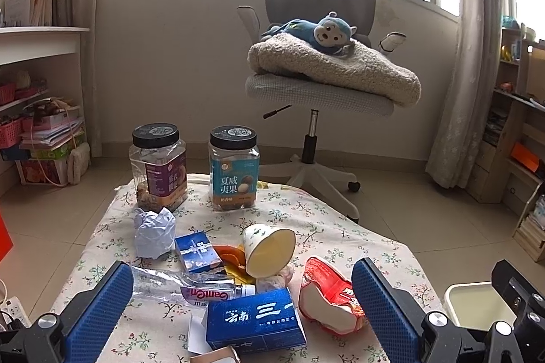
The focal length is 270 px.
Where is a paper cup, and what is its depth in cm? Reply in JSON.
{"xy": [268, 247], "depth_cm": 36.8}
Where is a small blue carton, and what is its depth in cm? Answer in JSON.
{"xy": [259, 323], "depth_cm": 27.3}
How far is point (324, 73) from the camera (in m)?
0.705
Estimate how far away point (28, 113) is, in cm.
94.2
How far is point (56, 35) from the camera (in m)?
0.819
